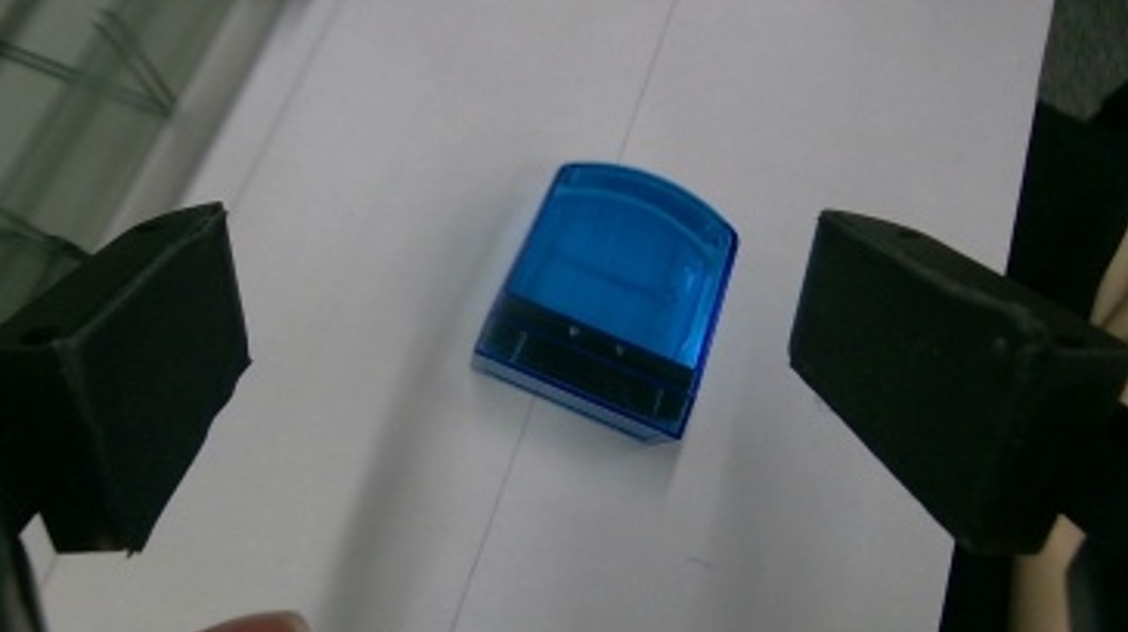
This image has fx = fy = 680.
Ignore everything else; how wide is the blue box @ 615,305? About 4.8 centimeters.
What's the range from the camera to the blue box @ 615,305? Roughly 15.8 centimeters.
